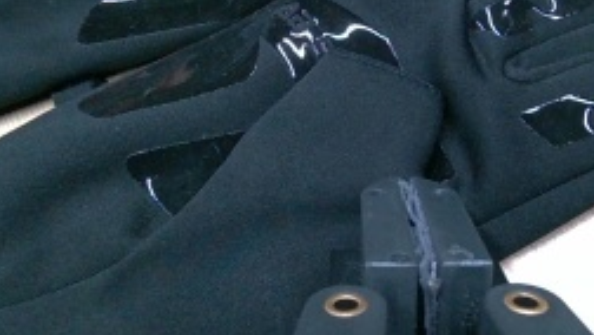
Query: depth from camera for pixel (x=86, y=71)
Measure in cm.
Result: 18.8
Query: depth from camera for pixel (x=234, y=76)
Measure in cm.
Result: 16.2
Query: depth from camera for pixel (x=173, y=17)
Measure in cm.
Result: 19.0
Query: depth from camera for pixel (x=20, y=277)
Measure in cm.
Result: 13.6
Query: depth from camera for pixel (x=524, y=173)
Measure in cm.
Result: 13.9
